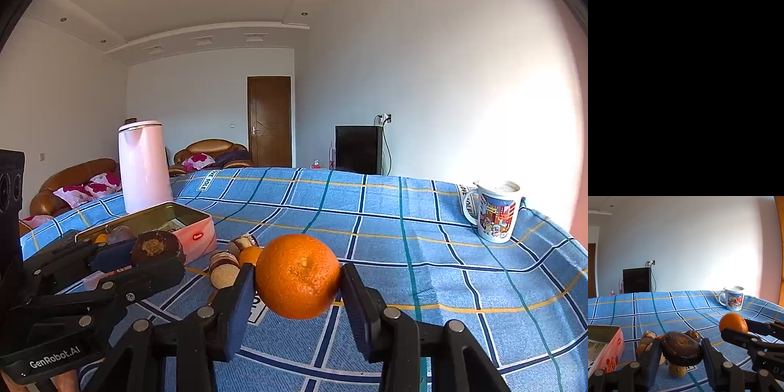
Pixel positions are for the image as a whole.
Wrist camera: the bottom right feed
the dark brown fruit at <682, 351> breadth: 3 centimeters
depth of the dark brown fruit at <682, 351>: 10 centimeters
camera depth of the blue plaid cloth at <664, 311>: 45 centimeters
